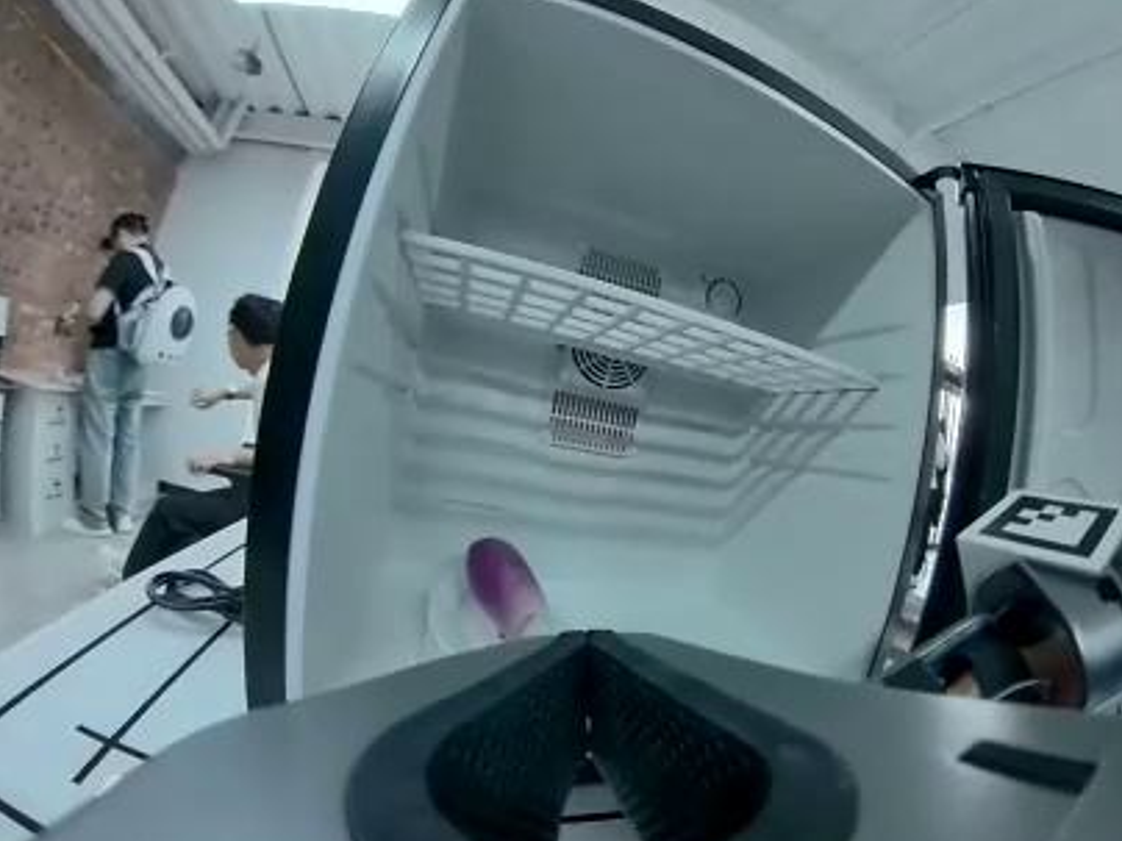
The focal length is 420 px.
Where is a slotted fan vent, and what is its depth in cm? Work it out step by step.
Position in the image: (581, 420)
Opposite edges: (552, 416), (633, 432)
Apparent size = √((633 − 552)² + (432 − 416)²) = 83 px
Physical size ≈ 8.5 cm
Depth = focal length × physical size ÷ apparent size = 420 × 8.5 ÷ 83 = 43.0 cm
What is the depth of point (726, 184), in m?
0.31
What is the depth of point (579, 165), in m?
0.31
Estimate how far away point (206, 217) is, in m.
2.35
